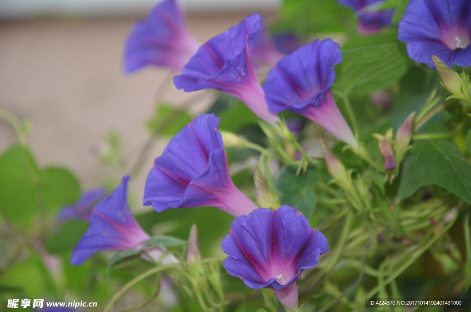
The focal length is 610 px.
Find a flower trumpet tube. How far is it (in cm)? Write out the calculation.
Location: (195, 172)
Edge pixels: (169, 143), (236, 216)
Apparent span = √((236 - 169)² + (216 - 143)²) = 99 px
Actual span ≈ 5.0 cm
Depth = focal length · actual span / apparent span = 610 · 5.0 / 99 = 30.8 cm
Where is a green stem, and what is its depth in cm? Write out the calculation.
Location: (411, 259)
Edge pixels: (365, 297), (457, 216)
Apparent span = √((457 - 365)² + (297 - 216)²) = 123 px
Actual span ≈ 6.8 cm
Depth = focal length · actual span / apparent span = 610 · 6.8 / 123 = 33.7 cm
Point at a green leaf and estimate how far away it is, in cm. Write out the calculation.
Location: (149, 245)
Edge pixels: (106, 266), (181, 239)
Apparent span = √((181 - 106)² + (266 - 239)²) = 80 px
Actual span ≈ 4.3 cm
Depth = focal length · actual span / apparent span = 610 · 4.3 / 80 = 32.8 cm
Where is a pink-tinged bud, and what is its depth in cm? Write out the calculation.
Location: (334, 164)
Edge pixels: (318, 139), (347, 184)
Apparent span = √((347 - 318)² + (184 - 139)²) = 54 px
Actual span ≈ 2.8 cm
Depth = focal length · actual span / apparent span = 610 · 2.8 / 54 = 31.6 cm
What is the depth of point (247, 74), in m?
0.321
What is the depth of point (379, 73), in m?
0.353
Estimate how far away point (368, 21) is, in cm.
40.7
